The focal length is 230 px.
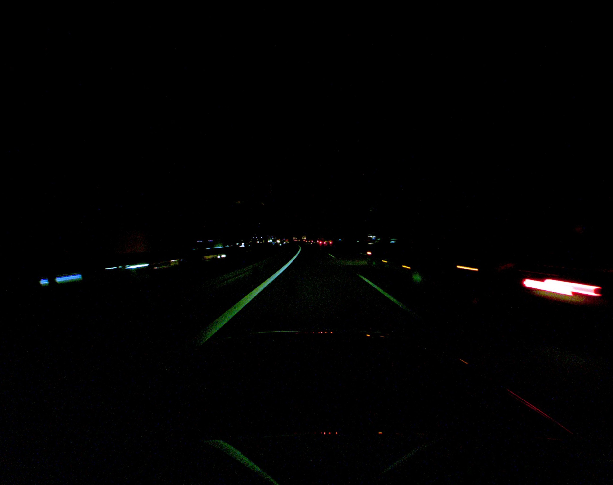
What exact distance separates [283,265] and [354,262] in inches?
203

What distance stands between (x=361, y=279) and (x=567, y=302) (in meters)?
6.33

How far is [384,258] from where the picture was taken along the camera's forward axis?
9.25 meters

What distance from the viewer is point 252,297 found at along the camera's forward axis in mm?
6447

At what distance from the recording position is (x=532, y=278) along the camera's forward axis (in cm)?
304

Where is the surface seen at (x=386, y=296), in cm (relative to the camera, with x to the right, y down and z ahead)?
(203, 148, 619)

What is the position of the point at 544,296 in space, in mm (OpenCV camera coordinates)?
(2948, 692, 2898)

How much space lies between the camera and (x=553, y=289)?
2901mm

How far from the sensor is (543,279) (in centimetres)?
291

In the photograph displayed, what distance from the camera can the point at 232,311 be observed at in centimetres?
519

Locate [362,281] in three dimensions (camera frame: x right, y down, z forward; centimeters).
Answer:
(193, 151, 862)

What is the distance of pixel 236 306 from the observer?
5.62m

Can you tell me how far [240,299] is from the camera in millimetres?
6183

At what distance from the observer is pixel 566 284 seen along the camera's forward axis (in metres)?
2.69
